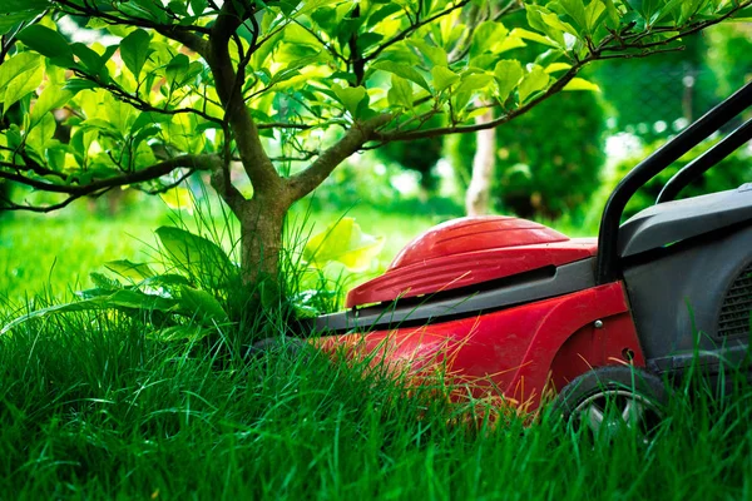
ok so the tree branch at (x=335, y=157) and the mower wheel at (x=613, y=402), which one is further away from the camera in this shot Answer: tree branch
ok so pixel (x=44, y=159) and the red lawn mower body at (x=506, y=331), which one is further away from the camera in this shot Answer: pixel (x=44, y=159)
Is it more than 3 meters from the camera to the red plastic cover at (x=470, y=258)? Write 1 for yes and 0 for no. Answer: 0
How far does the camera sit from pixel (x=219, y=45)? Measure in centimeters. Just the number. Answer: 164.9
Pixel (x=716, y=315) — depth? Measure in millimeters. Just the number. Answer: 1507
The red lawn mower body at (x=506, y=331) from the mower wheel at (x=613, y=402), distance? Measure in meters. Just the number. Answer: 0.203
